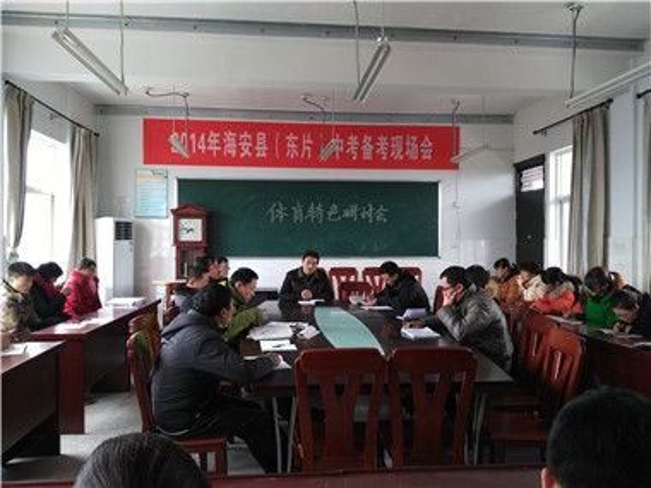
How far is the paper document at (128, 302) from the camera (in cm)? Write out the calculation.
Edges: (107, 302), (144, 301)
Real size ≈ 42.6 cm
Size in pixels = √((144 − 107)² + (302 − 301)²) = 37 px
Focal length ≈ 530 px
Depth = focal length × real size ÷ size in pixels = 530 × 42.6 ÷ 37 = 610.2 cm
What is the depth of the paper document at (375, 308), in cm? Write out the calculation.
Edges: (360, 307), (392, 308)
Real size ≈ 33.7 cm
Size in pixels = √((392 − 360)² + (308 − 307)²) = 32 px
Depth = focal length × real size ÷ size in pixels = 530 × 33.7 ÷ 32 = 558.2 cm
